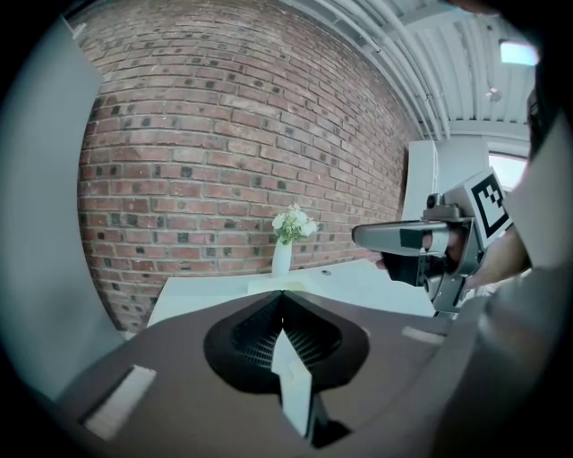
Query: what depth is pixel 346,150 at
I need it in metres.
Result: About 0.665 metres from the camera.
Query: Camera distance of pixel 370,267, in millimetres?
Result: 827 millimetres, roughly.
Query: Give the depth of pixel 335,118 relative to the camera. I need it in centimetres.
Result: It's about 58.6 centimetres away.
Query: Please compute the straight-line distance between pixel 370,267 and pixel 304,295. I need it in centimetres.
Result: 96.3 centimetres or so.
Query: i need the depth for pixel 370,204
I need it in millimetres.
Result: Looks like 878 millimetres.
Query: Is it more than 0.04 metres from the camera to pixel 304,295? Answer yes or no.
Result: yes
